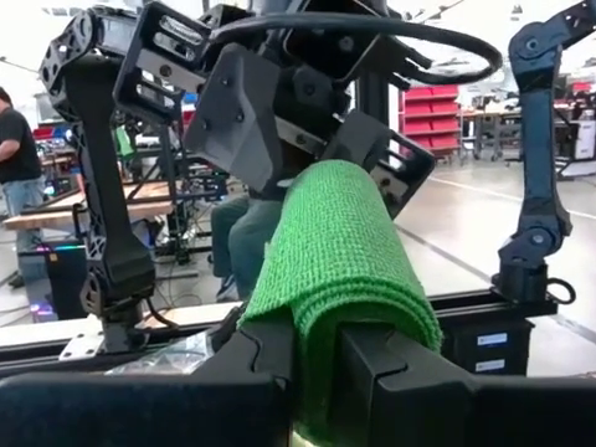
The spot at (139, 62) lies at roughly 0.202 m from the camera.
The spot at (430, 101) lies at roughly 5.426 m from the camera.
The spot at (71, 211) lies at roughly 1.841 m from the camera.
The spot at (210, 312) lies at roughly 0.679 m from the camera.
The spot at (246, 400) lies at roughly 0.034 m from the camera.
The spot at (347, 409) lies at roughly 0.075 m from the camera.
